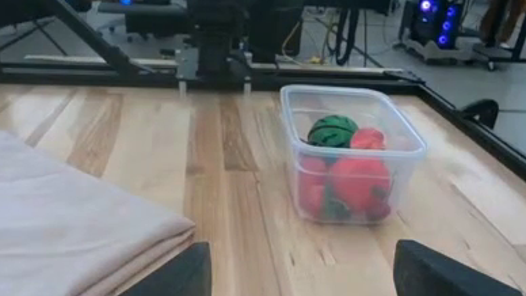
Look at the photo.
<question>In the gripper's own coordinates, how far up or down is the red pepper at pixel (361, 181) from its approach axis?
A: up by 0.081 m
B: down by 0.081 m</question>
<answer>B: down by 0.081 m</answer>
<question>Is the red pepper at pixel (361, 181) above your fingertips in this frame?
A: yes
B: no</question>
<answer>A: yes</answer>
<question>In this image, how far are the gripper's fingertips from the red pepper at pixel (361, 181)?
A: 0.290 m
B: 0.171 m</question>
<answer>A: 0.290 m</answer>
